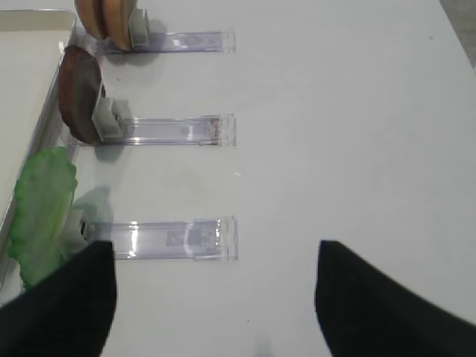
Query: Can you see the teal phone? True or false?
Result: false
Query: Where in the image can you see the loose lettuce?
Result: <41, 214>
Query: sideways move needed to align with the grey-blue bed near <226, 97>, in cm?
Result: There isn't a grey-blue bed in this view.
Query: At which pixel can you see the tray, and how far away, in cm?
Result: <2, 123>, 43.8 cm
